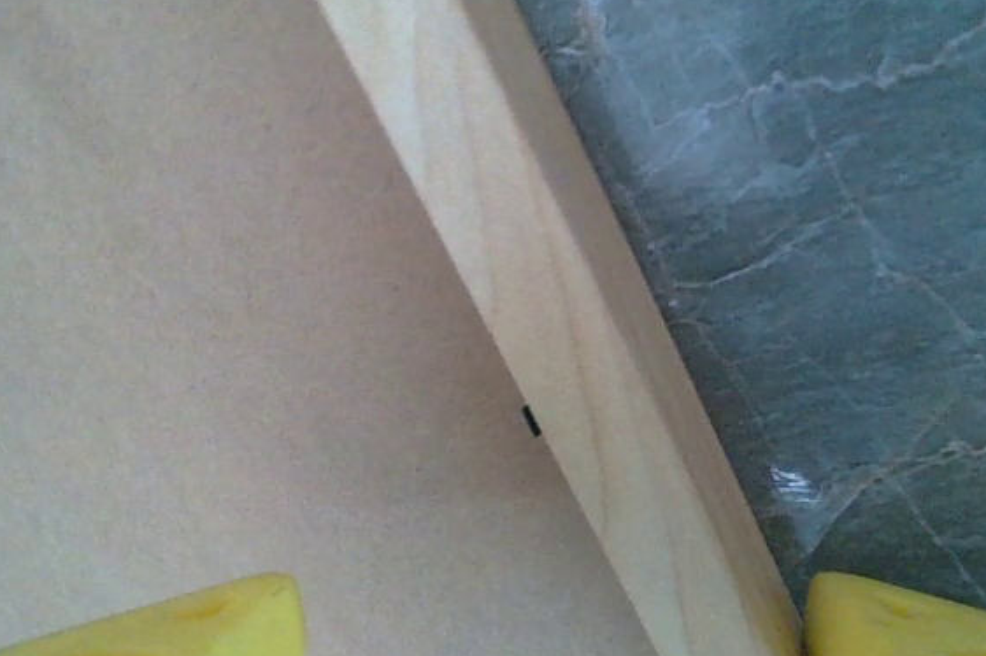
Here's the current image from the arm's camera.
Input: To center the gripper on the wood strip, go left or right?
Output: Left
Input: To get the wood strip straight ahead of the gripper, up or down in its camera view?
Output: Up
